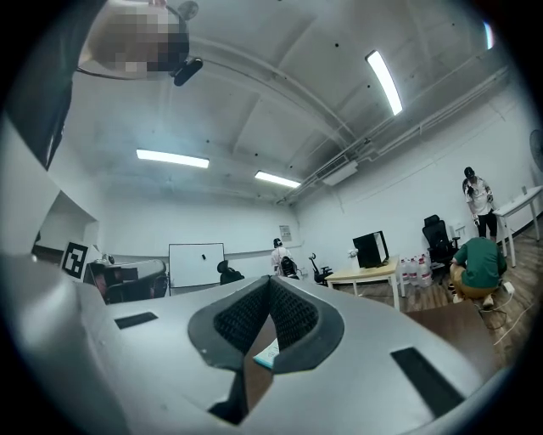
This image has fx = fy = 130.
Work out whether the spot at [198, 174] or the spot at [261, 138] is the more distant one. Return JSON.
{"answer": "spot at [198, 174]"}
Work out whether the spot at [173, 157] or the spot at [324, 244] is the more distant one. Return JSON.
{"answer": "spot at [324, 244]"}
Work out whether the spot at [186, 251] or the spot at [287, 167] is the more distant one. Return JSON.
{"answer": "spot at [287, 167]"}
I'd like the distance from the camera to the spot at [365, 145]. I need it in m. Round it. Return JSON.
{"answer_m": 2.4}
